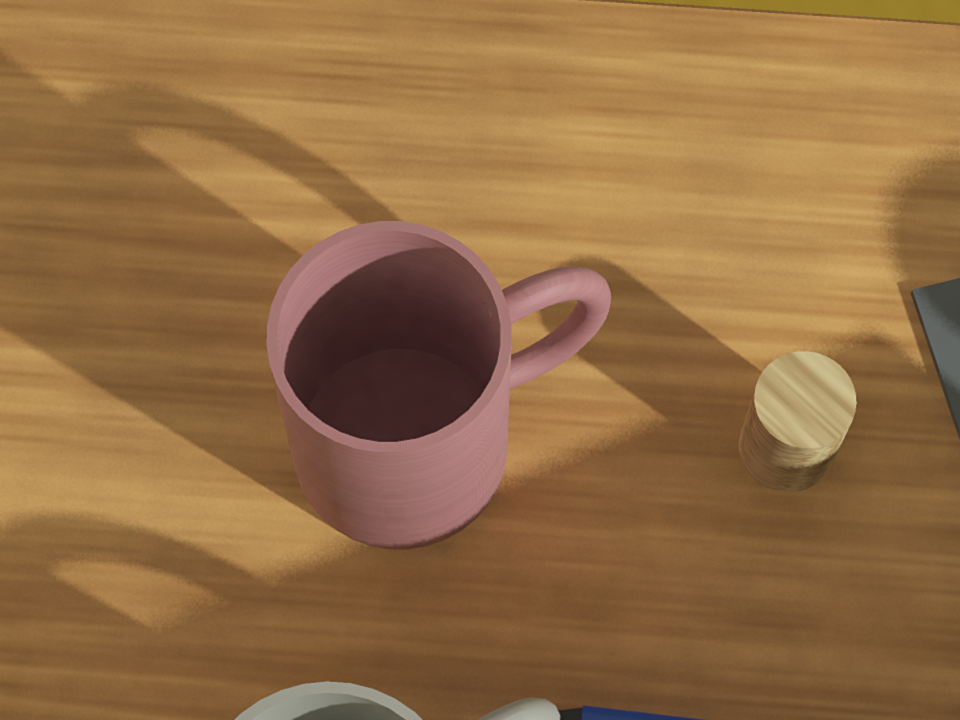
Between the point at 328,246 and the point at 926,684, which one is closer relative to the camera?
the point at 328,246

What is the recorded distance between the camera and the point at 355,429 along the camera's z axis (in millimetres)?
813

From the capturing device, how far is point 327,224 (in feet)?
2.755

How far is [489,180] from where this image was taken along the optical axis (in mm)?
845

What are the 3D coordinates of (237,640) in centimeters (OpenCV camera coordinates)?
(-7.5, 8.7, 79.6)

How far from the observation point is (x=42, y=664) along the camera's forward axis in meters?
0.793

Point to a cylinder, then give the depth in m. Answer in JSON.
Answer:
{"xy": [796, 421], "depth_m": 0.767}

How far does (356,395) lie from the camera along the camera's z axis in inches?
32.16

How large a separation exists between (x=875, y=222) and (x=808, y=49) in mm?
65

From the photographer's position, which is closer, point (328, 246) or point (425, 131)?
point (328, 246)

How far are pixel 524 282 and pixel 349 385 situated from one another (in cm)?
10.4

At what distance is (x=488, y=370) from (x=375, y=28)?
0.467 feet

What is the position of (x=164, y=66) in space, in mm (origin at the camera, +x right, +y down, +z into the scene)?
(-106, -98, 858)

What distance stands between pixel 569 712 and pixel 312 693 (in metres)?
0.125

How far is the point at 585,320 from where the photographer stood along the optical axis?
0.773 m

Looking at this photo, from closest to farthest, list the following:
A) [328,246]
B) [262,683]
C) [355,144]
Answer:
[328,246] → [262,683] → [355,144]

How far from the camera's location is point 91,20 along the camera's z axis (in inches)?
33.99

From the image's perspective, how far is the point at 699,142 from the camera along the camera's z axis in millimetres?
849
